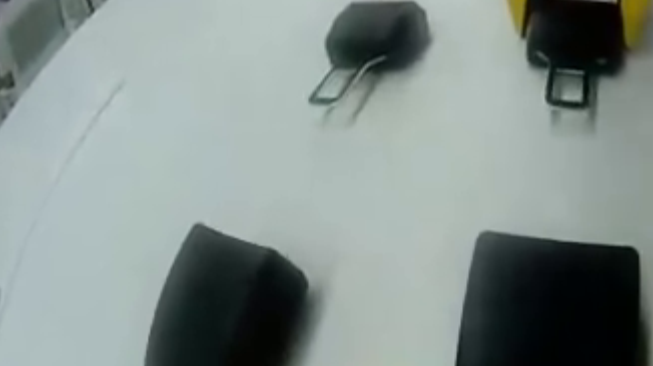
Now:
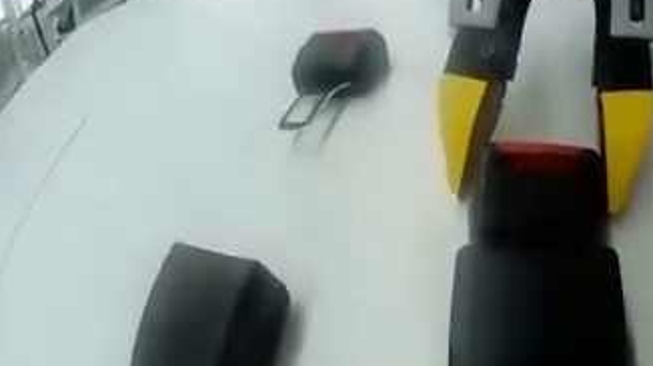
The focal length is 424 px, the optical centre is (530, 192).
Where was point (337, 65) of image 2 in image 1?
[373, 36]
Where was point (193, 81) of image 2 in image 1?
[229, 49]
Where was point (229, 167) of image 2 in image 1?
[258, 140]
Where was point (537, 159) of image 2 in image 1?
moved
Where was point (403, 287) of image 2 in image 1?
[421, 278]
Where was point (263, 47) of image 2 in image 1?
[301, 14]
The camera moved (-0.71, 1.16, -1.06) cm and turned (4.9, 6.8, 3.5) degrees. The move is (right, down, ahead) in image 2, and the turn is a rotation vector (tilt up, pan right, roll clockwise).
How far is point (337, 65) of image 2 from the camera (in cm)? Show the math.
Same point in image 1: (373, 36)
Lens distortion: too large to triangulate
Depth by eye ≈ 21.4 cm
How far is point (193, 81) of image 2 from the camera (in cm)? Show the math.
Same point in image 1: (229, 49)
Lens distortion: too large to triangulate
Depth by eye ≈ 24.8 cm
